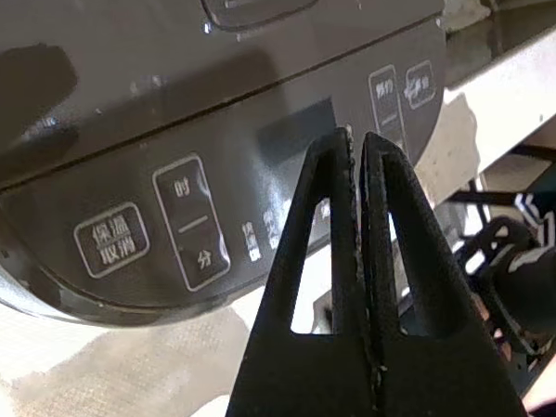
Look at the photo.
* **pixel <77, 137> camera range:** 7.3 in.
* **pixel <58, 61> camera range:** 7.1 in.
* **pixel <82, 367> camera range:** 15.0 in.
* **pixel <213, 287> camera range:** 8.6 in.
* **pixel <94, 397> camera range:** 15.3 in.
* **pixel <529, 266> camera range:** 20.6 in.
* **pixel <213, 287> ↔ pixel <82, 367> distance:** 8.0 in.
